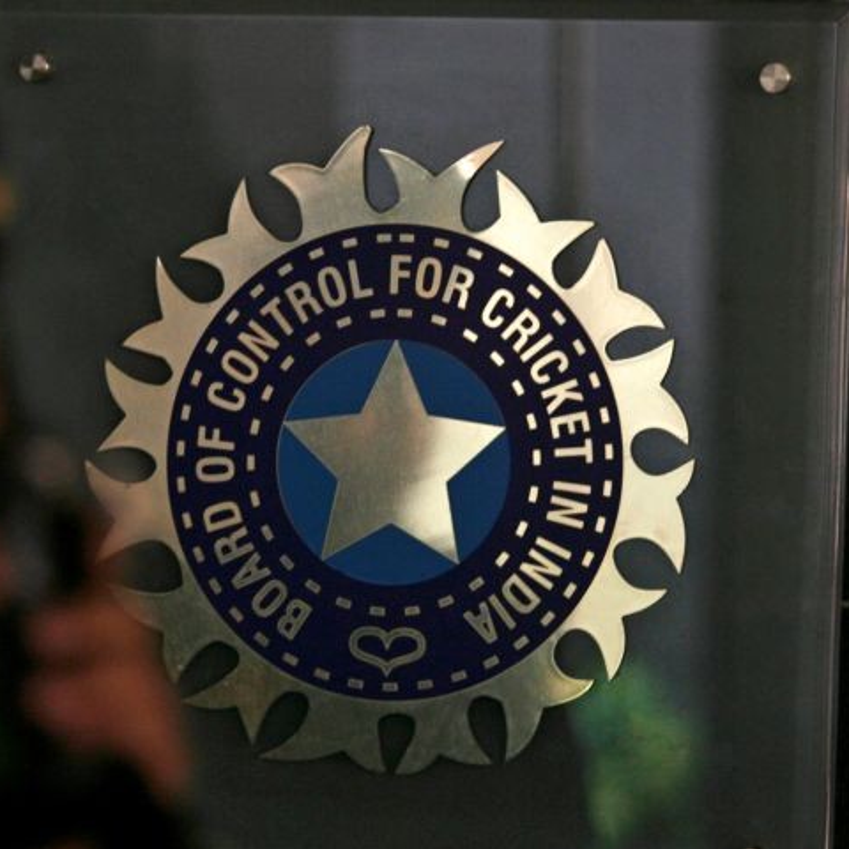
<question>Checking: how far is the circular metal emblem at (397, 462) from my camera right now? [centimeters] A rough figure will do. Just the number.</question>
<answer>162</answer>
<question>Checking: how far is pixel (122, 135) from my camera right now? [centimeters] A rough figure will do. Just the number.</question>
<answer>165</answer>
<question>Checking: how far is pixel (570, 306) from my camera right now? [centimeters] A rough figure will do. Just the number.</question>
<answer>162</answer>
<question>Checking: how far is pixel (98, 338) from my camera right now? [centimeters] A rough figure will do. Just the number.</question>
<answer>165</answer>
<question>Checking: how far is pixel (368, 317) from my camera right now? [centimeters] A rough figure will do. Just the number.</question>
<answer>163</answer>
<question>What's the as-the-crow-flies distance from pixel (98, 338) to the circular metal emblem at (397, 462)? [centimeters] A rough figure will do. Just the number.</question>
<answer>21</answer>
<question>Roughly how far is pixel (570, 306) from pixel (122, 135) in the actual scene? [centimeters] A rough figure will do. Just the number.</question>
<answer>32</answer>
